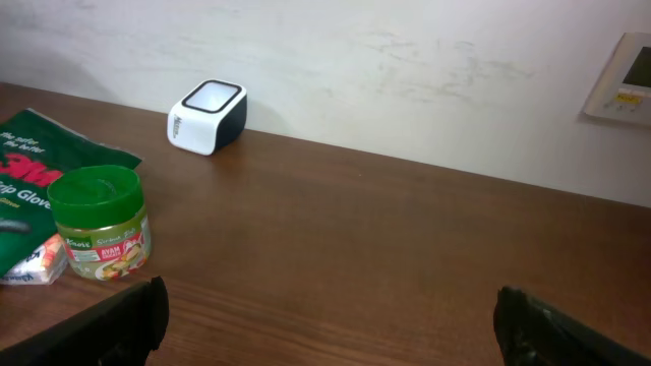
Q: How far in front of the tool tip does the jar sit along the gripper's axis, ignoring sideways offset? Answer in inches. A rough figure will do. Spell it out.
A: six inches
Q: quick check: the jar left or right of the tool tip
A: left
